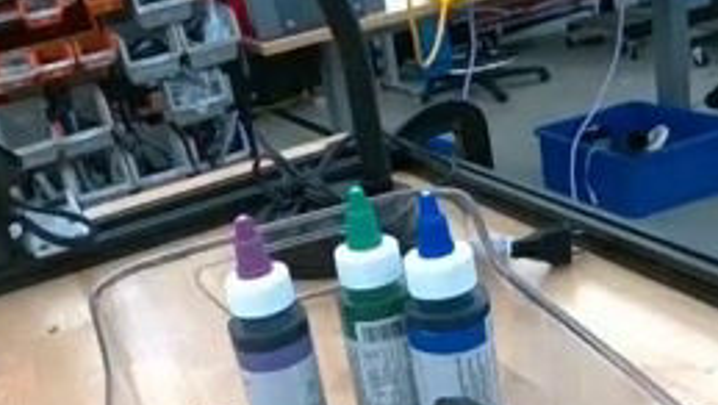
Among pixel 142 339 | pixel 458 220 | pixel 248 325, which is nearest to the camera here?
pixel 248 325

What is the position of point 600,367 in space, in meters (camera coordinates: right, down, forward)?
(0.112, 0.078, 0.433)

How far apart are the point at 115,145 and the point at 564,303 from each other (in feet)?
6.59

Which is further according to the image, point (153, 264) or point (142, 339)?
point (153, 264)

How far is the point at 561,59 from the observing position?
3.97 metres

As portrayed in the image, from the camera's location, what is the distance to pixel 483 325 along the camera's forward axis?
0.36 m

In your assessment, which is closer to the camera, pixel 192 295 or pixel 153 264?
pixel 192 295

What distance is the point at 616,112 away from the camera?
2921mm

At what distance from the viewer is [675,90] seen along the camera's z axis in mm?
3152

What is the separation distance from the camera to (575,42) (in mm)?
4080

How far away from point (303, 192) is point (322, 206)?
0.105 ft

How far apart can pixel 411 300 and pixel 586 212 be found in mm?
277

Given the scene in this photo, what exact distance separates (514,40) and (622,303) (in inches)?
145.02

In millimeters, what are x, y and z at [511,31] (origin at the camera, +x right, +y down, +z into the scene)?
(630, -716, 4001)

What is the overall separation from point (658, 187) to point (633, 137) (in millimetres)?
256

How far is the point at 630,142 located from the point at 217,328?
2529 mm

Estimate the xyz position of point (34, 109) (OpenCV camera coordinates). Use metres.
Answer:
(-0.858, -0.245, 2.314)

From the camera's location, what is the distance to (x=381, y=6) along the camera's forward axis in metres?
2.32

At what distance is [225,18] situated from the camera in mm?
2357

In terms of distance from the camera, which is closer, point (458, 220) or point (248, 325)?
point (248, 325)

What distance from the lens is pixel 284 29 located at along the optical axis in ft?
7.58

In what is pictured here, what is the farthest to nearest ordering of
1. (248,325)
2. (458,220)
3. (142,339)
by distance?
(458,220), (142,339), (248,325)

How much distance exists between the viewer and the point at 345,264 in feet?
1.24
